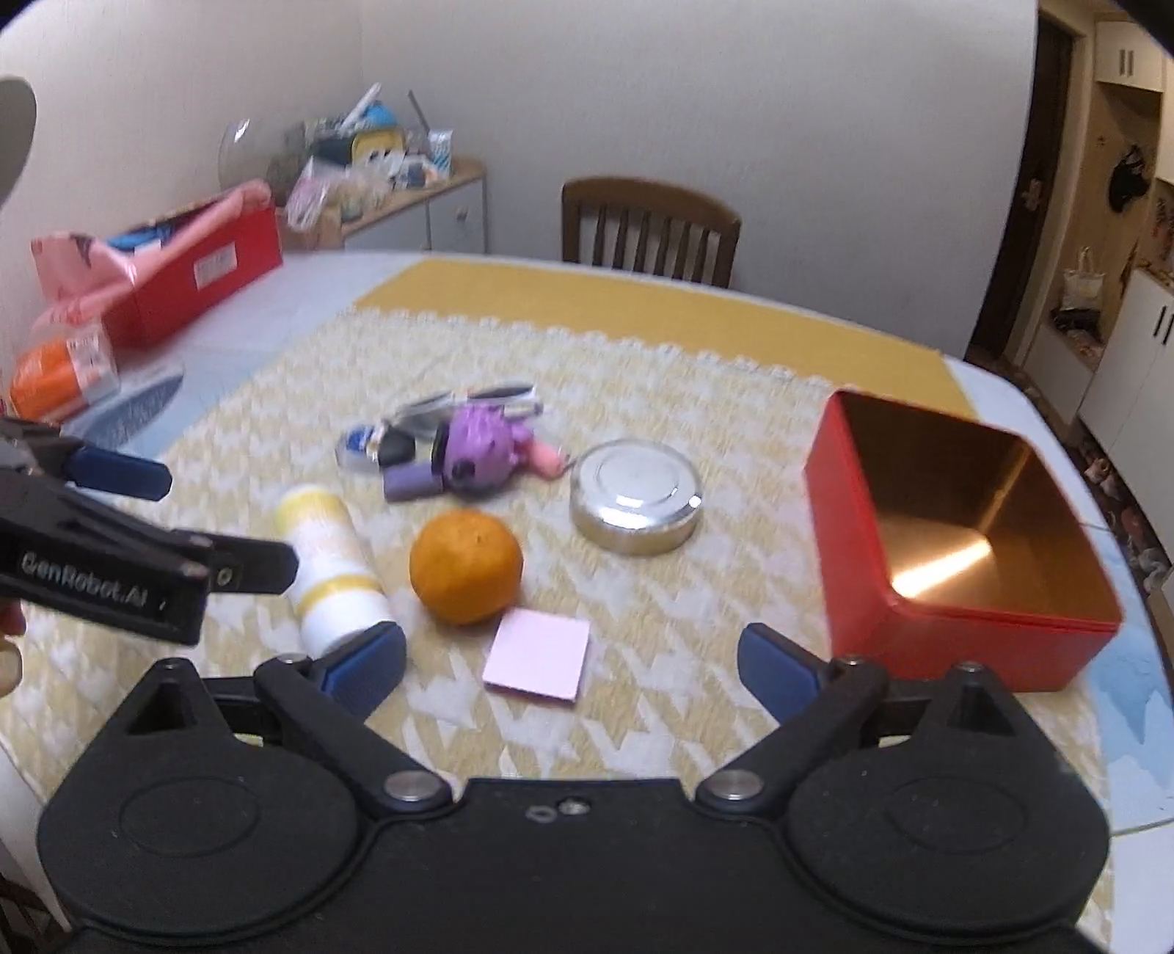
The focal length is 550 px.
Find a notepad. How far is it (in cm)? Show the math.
Pixel: (538, 654)
Endpoints: (492, 645), (583, 665)
Apparent size = sqrt((583 - 492)^2 + (665 - 645)^2) = 93 px
Real size ≈ 4.1 cm
Distance from the camera = focal length * real size / apparent size = 550 * 4.1 / 93 = 24.2 cm
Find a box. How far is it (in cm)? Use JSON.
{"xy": [954, 536], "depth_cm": 31.6}
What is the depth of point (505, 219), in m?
1.219
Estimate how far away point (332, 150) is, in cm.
84.1
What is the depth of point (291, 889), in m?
0.036
